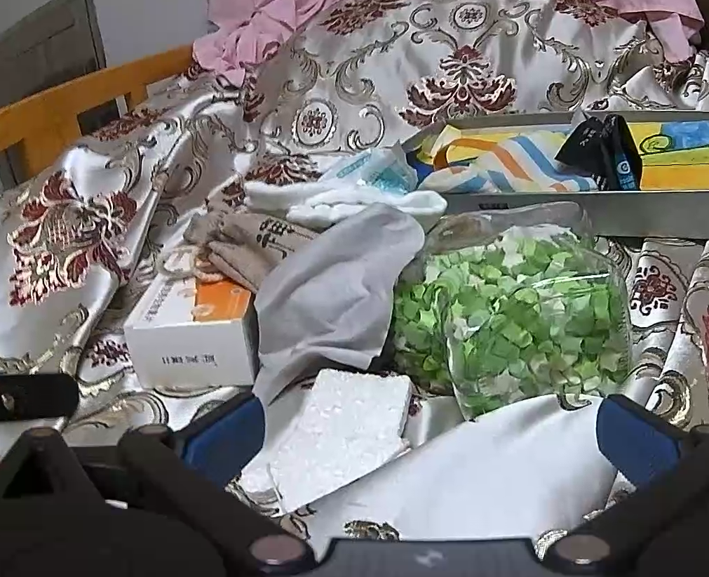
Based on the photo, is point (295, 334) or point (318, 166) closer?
point (295, 334)

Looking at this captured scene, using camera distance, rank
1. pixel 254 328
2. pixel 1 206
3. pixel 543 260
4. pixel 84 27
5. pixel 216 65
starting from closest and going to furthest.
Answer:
pixel 543 260 < pixel 254 328 < pixel 1 206 < pixel 216 65 < pixel 84 27

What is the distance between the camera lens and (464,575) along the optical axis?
5.1cm

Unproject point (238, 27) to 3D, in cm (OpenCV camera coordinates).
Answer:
(-27.7, -57.6, 104.7)

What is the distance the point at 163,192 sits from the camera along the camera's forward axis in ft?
1.680

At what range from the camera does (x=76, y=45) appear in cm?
152.0

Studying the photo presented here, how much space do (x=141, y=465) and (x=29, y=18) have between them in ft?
7.112

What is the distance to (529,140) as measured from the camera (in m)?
0.437

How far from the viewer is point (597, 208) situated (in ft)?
1.069

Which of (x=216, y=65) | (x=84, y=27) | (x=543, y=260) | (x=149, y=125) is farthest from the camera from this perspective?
(x=84, y=27)

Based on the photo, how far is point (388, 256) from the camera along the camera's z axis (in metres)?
0.282

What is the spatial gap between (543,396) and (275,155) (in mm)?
483

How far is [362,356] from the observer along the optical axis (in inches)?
11.03

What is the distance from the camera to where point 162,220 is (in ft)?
1.669

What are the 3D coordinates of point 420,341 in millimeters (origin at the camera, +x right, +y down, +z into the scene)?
(35, 28, 275)

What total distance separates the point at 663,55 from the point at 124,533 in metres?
0.839

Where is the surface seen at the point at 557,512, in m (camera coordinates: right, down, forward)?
(0.074, 0.086, 0.174)

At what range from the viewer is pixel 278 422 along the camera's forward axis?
0.278 m

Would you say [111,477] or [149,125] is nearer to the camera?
[111,477]

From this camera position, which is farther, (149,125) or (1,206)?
(149,125)

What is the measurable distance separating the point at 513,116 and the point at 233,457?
571mm

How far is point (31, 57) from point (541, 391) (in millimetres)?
2165

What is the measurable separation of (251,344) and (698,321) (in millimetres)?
247
